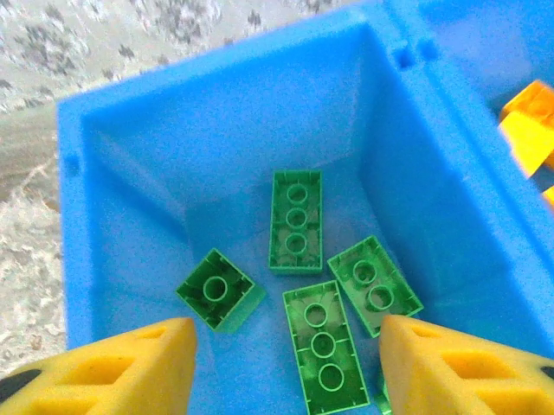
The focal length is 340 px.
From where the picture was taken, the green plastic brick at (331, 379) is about 7.0 in away.
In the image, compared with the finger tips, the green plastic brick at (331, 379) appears lower.
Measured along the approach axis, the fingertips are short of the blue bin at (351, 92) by 4.8 in.
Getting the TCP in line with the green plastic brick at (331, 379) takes 1.0 in to the right and 3.4 in down.
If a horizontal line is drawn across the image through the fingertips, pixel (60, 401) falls below it.
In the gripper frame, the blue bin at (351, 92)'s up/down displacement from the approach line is 1.9 in up.
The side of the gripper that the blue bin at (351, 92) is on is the right.
